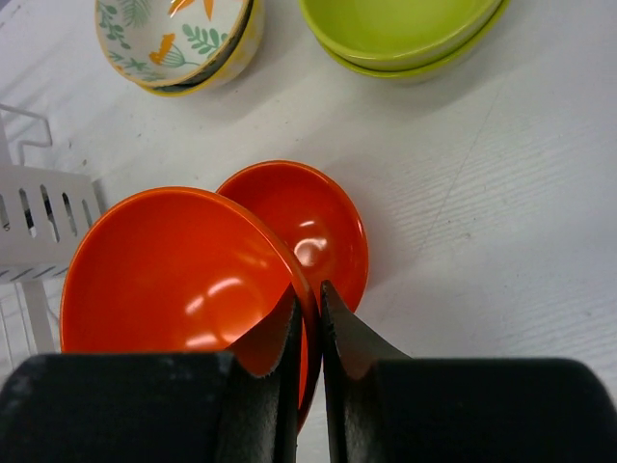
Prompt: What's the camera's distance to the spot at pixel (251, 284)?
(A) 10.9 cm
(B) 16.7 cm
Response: (B)

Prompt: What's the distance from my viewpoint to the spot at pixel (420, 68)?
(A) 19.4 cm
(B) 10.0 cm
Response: (A)

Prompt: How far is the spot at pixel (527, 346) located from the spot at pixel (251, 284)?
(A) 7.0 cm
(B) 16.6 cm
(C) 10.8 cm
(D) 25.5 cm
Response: (B)

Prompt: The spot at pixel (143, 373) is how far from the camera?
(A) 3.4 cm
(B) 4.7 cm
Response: (A)

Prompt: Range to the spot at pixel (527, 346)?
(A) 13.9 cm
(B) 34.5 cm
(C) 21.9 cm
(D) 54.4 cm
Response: (C)

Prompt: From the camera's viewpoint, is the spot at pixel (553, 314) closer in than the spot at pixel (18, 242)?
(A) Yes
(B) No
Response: (A)

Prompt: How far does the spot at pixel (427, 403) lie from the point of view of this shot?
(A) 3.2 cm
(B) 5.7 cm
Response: (A)

